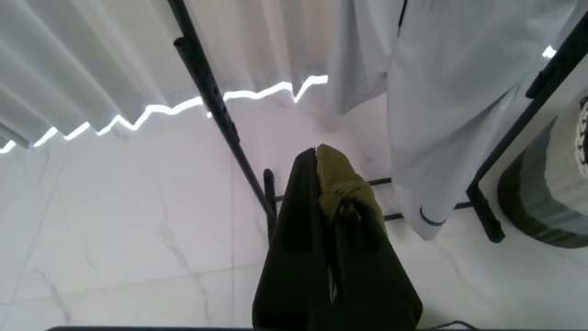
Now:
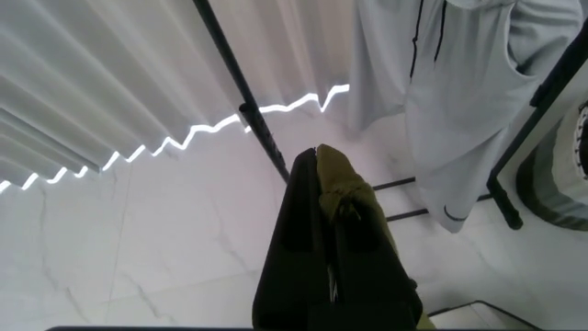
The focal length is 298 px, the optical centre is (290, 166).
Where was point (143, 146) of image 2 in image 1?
[88, 124]
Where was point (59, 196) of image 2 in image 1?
out of view
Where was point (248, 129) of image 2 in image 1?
[210, 114]
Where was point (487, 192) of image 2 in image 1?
[466, 200]
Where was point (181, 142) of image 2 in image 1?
[132, 123]
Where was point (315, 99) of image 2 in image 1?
[289, 89]
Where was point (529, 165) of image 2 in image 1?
[514, 173]
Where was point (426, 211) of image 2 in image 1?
[400, 216]
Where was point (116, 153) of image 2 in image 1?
[53, 128]
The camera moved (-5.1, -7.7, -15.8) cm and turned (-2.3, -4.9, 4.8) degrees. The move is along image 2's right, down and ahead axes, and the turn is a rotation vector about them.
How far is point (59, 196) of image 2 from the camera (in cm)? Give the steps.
Match in image 1: out of view, so can't triangulate
Estimated depth ≈ 168.6 cm
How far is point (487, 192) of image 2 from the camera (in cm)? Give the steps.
Match in image 1: (466, 200)
Lens distortion: small
Without the rotation = (466, 200) rotated by (2.3, 4.9, -4.8) degrees = (504, 173)
Parallax in y = 173 - 192 = -19 px
Pixels from centre = 173 - 166 = 7 px
Depth = (focal length · move down - pixels from centre · move ahead) / parallax = (298 · (-7.7) - 7 · (-15.8)) / (-19) = (-2294.6 - (-110.6)) / (-19) = -2184 / (-19) = 114.9 cm
